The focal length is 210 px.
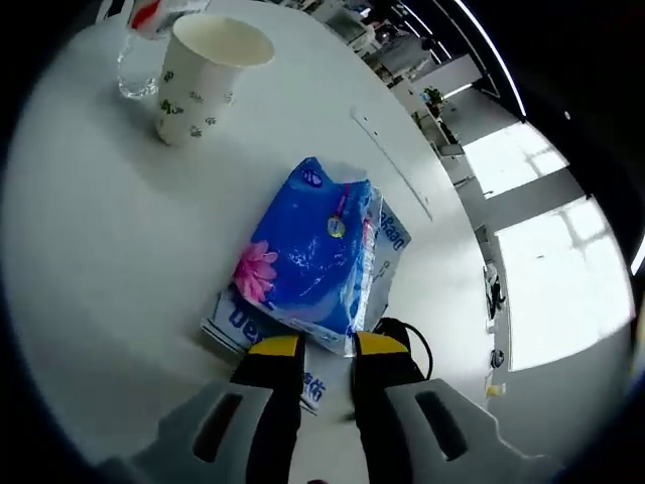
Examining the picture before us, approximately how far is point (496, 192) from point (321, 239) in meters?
3.657

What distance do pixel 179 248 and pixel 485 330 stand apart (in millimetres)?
1184

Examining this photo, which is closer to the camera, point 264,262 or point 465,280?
point 264,262

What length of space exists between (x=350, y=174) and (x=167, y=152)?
0.197 metres

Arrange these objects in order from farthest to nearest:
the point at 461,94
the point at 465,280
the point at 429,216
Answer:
1. the point at 461,94
2. the point at 465,280
3. the point at 429,216

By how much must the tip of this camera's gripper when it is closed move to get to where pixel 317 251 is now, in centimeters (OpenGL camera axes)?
(-0.4, 4.3, -1.5)

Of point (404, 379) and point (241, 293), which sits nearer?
point (404, 379)

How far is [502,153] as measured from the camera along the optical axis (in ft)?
8.832

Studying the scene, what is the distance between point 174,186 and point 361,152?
0.824 ft

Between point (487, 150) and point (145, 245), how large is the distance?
15.204ft

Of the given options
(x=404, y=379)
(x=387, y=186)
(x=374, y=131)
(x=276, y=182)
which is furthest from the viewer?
(x=374, y=131)

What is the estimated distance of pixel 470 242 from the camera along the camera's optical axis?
83.1 cm

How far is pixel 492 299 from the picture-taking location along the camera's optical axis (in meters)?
1.146

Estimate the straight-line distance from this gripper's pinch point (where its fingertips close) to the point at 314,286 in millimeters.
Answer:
23

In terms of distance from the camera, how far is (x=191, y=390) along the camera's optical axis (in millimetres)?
78

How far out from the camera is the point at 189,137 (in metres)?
0.105

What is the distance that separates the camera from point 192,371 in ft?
0.275

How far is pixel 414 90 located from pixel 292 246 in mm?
3222

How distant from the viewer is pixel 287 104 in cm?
20.8

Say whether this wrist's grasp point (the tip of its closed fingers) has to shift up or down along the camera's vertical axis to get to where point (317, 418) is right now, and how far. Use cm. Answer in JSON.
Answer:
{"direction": "down", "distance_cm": 9.0}

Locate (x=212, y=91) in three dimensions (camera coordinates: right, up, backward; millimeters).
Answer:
(-58, 74, -74)

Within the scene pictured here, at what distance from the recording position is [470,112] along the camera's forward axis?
3757mm

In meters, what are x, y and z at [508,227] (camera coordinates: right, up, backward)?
(2.404, 0.171, -2.083)

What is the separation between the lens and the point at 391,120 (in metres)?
0.491

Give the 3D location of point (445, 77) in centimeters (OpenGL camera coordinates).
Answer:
(302.9, 420.7, -362.9)

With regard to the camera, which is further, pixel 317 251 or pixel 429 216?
pixel 429 216

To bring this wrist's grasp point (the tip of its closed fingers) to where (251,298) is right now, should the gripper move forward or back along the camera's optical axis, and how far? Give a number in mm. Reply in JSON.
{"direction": "back", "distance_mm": 25}
